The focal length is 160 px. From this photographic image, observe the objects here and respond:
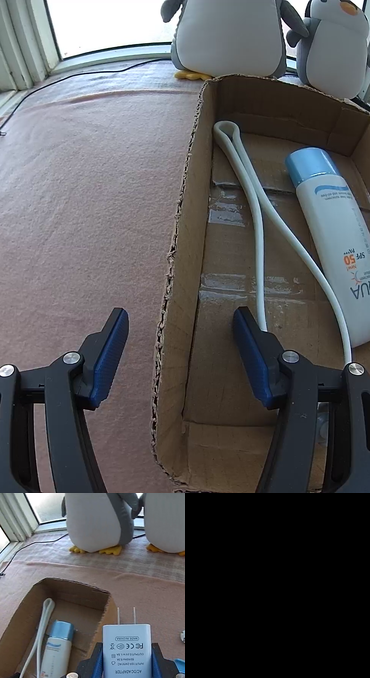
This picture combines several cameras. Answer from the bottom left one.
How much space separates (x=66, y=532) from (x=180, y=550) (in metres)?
0.40

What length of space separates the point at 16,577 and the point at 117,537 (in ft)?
1.10

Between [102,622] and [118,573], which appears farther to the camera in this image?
[118,573]

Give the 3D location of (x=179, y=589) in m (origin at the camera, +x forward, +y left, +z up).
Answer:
(0.255, -0.157, -0.005)

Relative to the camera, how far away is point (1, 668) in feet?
0.76

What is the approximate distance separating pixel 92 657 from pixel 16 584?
1.394 ft

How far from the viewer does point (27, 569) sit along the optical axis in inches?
18.51

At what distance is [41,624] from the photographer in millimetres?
283

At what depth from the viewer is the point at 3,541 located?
2.026ft

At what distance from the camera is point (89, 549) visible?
39.6cm

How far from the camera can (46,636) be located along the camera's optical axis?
0.28 metres

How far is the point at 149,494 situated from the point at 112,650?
0.29 m

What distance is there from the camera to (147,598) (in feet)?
0.87

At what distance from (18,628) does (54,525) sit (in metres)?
0.45

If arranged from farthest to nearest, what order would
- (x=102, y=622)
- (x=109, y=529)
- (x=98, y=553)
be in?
(x=98, y=553) > (x=109, y=529) > (x=102, y=622)

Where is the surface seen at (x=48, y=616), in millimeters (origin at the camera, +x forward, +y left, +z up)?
(295, 88, -58)

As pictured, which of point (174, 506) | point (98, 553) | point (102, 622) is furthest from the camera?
point (98, 553)

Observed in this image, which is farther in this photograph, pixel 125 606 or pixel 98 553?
pixel 98 553

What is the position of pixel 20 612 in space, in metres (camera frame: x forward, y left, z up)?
(0.275, 0.139, -0.046)

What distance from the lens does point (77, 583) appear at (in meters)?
0.25

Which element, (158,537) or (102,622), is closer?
(102,622)

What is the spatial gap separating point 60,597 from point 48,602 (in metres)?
0.03

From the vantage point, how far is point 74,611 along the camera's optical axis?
29.4 centimetres
